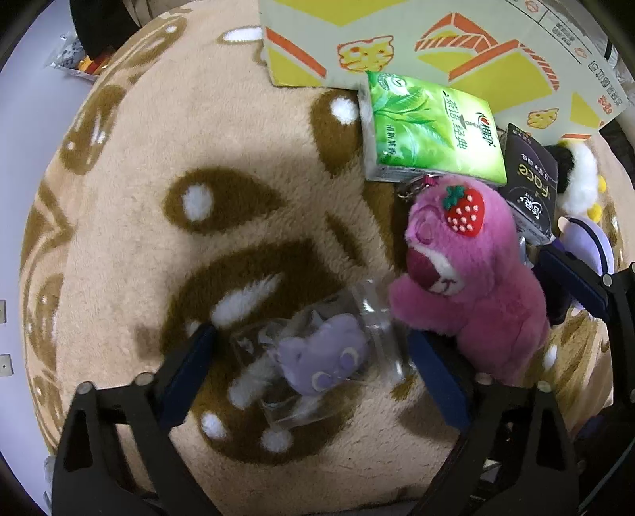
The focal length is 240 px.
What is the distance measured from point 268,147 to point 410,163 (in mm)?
67

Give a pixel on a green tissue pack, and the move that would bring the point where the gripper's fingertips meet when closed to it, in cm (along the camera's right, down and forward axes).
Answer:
[433, 127], offset (5.2, -9.2, -4.4)

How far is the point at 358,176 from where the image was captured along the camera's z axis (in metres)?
0.11

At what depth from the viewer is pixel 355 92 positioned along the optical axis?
115 mm

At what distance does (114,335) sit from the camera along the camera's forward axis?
101mm

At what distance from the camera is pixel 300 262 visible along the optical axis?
0.11 meters

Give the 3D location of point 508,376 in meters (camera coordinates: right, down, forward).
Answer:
(0.077, 0.046, 0.065)

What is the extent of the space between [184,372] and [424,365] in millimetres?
95

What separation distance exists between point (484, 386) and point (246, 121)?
0.518 feet

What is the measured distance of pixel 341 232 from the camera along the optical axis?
0.359 feet

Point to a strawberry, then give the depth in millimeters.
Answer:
(466, 215), 68 millimeters

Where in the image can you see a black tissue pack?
[532, 183]

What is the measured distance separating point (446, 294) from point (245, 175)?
0.335ft

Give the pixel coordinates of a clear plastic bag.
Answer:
[318, 357]

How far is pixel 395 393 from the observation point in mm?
106

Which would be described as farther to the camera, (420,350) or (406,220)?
(406,220)

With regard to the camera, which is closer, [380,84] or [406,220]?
[380,84]

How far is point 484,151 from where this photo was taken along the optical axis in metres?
0.09

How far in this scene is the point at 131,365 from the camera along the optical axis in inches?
3.93

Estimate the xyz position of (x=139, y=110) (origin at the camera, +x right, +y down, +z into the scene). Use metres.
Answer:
(-0.129, -0.110, 0.120)
